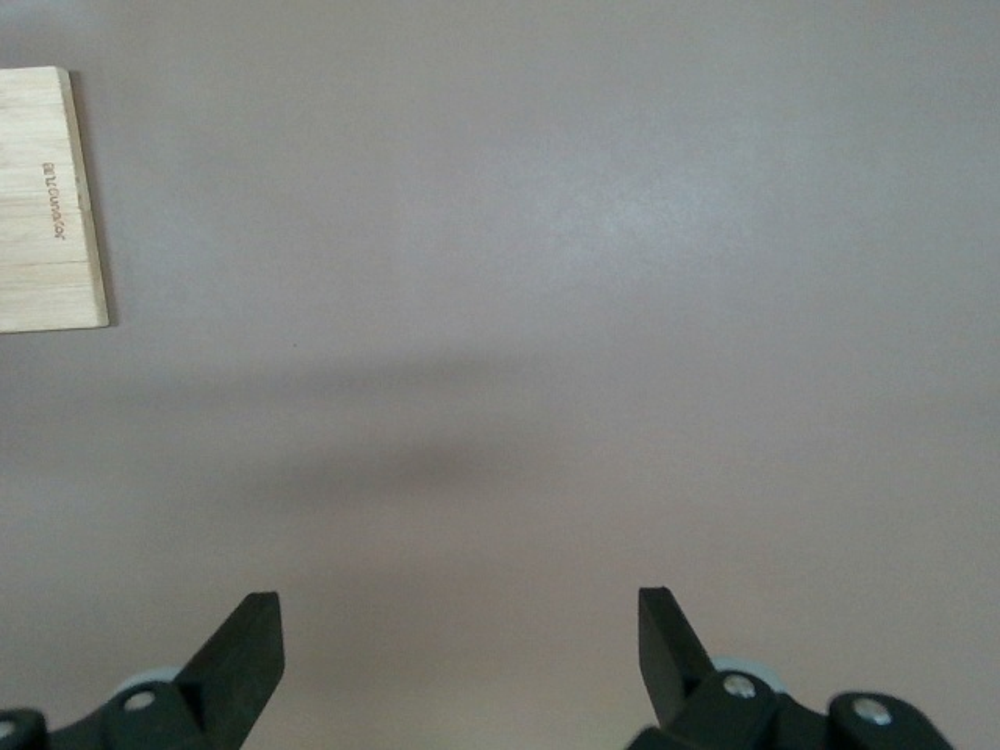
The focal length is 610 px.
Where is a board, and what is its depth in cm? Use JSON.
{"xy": [50, 261], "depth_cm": 57.3}
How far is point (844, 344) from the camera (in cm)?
57.1
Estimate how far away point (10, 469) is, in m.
0.624
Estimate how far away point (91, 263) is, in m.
0.574
